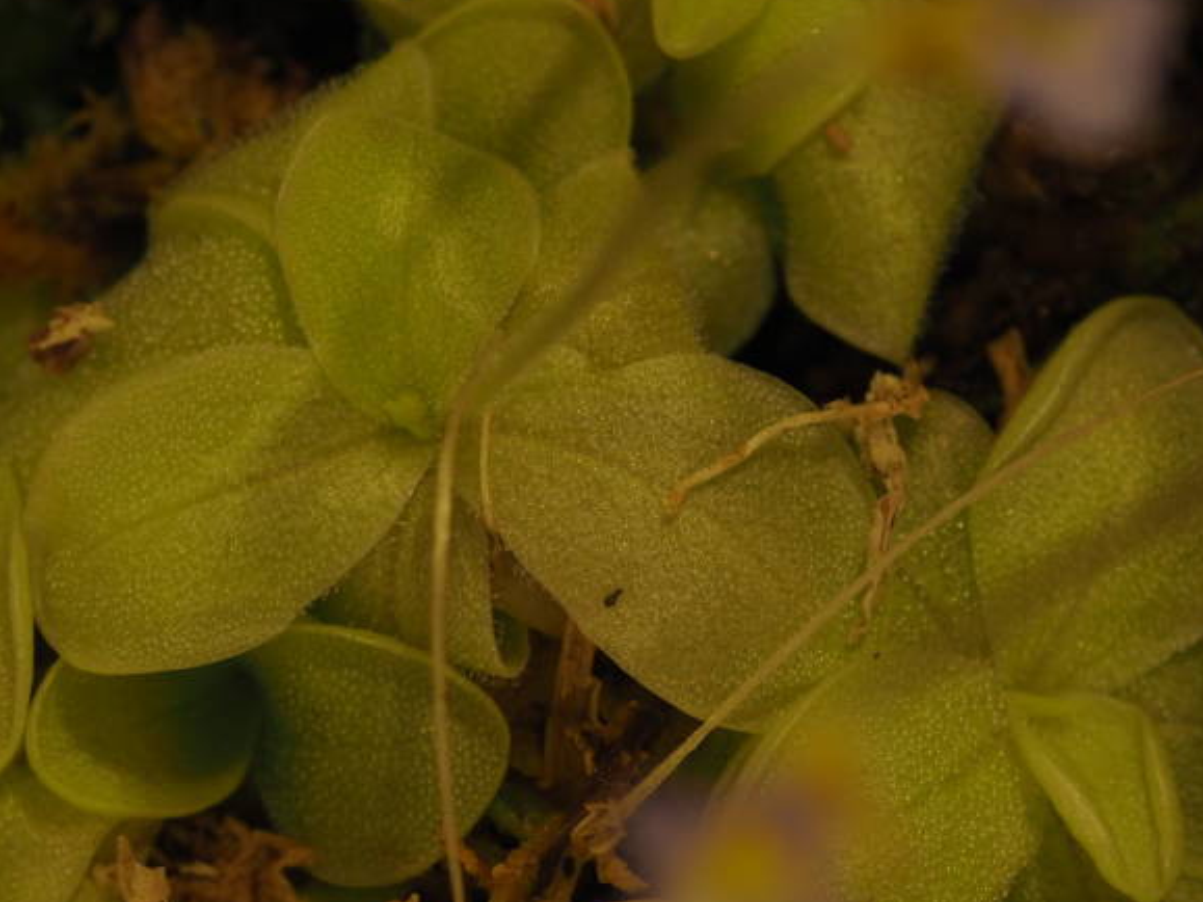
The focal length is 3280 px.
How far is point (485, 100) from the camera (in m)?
0.209
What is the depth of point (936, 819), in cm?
19.5
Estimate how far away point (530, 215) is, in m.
0.204
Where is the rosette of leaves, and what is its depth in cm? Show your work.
Pixel: (370, 373)
Endpoints: (25, 493), (790, 389)
Apparent span = √((790 − 25)² + (493 − 389)²) = 772 px
Real span ≈ 4.7 cm
Depth = focal length × real span ÷ apparent span = 3280 × 4.7 ÷ 772 = 20.0 cm
